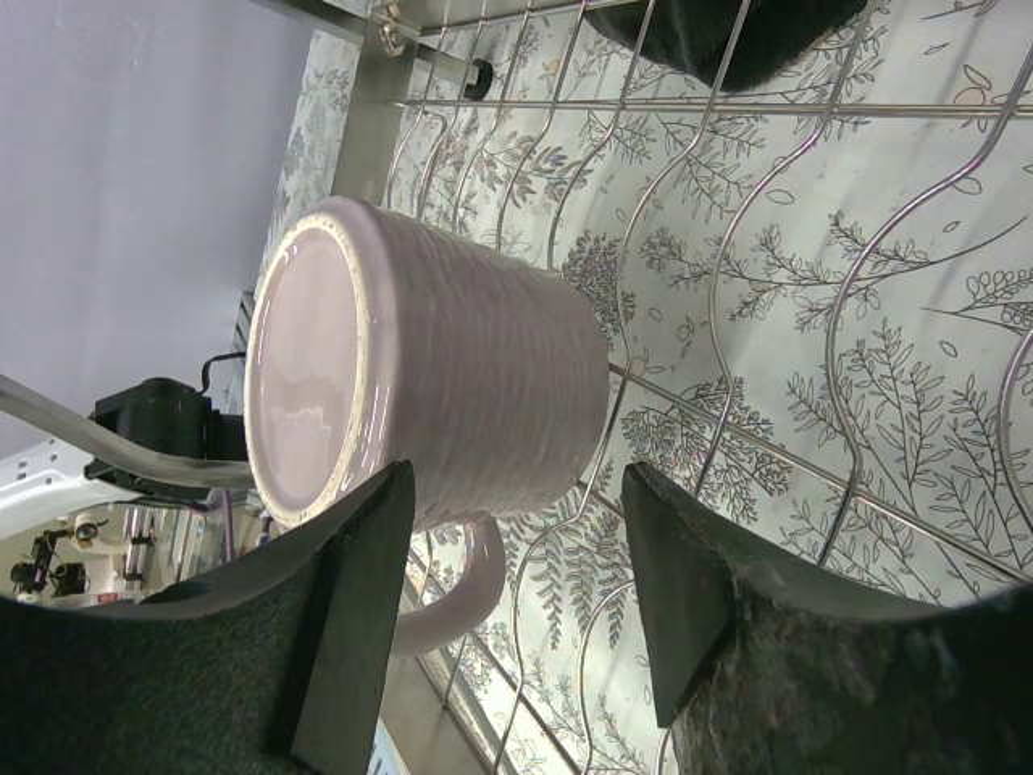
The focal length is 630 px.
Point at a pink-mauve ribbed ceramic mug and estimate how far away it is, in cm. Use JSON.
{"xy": [407, 343], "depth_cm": 15.1}
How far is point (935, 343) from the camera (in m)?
0.17
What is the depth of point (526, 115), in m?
0.34
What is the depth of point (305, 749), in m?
0.08
